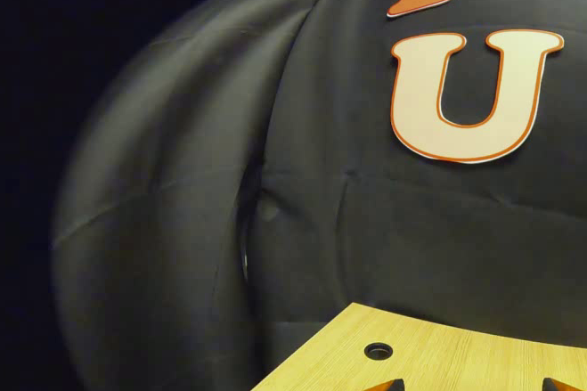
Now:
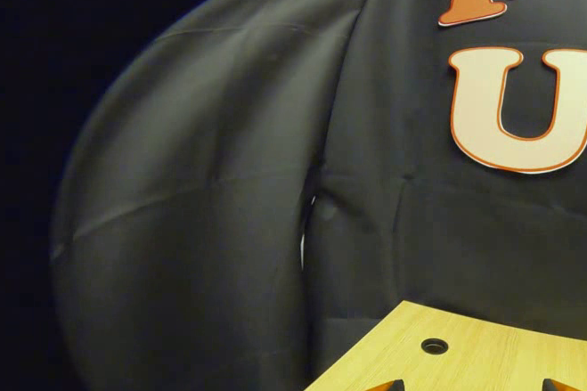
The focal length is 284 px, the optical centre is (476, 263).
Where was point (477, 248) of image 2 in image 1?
[420, 246]
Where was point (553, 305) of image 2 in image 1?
[504, 305]
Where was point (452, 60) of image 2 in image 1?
[395, 49]
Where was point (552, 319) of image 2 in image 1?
[505, 320]
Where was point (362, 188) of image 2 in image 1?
[303, 186]
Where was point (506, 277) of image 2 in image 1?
[451, 276]
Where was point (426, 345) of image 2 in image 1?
[370, 349]
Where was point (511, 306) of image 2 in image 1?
[460, 307]
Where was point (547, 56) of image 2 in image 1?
[491, 38]
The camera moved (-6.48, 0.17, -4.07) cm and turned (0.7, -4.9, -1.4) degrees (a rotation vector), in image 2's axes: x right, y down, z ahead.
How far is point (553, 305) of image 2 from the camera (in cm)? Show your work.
In image 1: (504, 305)
Lens distortion: too large to triangulate
Depth by eye ≈ 59.5 cm
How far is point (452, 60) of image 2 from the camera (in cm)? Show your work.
In image 1: (395, 49)
Lens distortion: too large to triangulate
Depth by eye ≈ 45.3 cm
